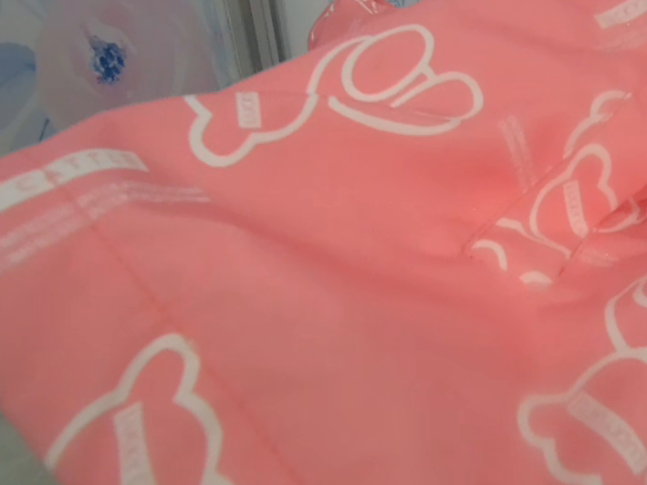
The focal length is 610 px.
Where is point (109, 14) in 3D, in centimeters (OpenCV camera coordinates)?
(-11.9, -13.0, 43.2)

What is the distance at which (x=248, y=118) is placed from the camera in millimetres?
147

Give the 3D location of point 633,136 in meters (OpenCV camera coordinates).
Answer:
(0.084, -0.027, 0.152)

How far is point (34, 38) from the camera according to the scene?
0.390 meters

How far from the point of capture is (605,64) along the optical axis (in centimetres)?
16.0

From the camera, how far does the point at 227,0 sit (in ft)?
1.693

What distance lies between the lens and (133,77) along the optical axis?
0.454 metres

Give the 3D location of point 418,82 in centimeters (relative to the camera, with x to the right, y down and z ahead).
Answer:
(2.4, -3.8, 15.5)

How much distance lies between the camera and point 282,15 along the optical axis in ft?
1.748

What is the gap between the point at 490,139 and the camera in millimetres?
147

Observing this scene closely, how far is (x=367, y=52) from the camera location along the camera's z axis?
16.0 centimetres

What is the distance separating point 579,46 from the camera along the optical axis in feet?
0.540
